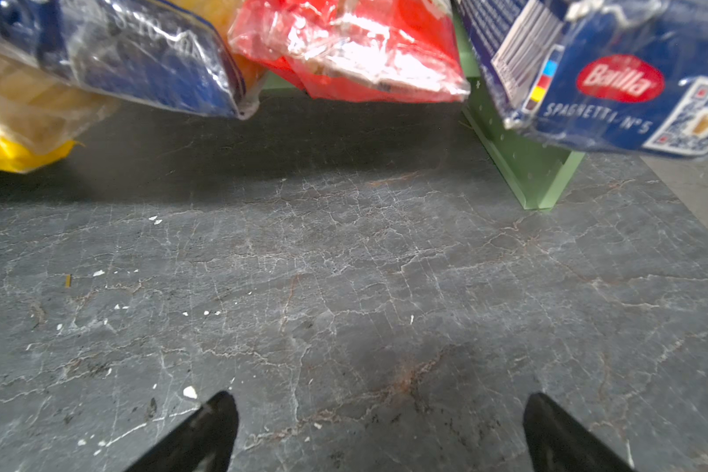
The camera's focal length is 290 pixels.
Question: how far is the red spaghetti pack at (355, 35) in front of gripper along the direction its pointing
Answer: I'd say 57 mm.

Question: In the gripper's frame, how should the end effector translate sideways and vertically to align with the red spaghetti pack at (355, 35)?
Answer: Move 8 mm to the left and 99 mm up.

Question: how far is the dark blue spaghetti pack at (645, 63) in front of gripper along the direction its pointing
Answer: I'd say 28 mm.

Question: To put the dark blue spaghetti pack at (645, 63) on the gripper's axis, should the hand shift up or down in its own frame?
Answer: Go up.

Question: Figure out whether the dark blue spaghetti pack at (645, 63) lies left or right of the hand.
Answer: Should be right.

